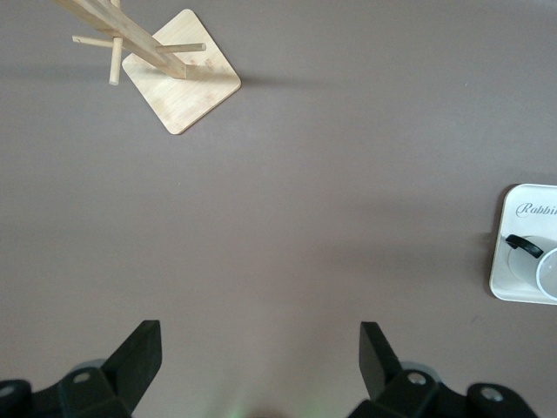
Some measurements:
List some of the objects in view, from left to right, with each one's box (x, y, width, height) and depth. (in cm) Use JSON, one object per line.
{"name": "wooden mug rack", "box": [53, 0, 188, 134], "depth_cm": 56.5}
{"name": "white tray", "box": [490, 184, 67, 121], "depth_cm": 60.7}
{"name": "white mug", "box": [506, 234, 51, 66], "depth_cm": 56.0}

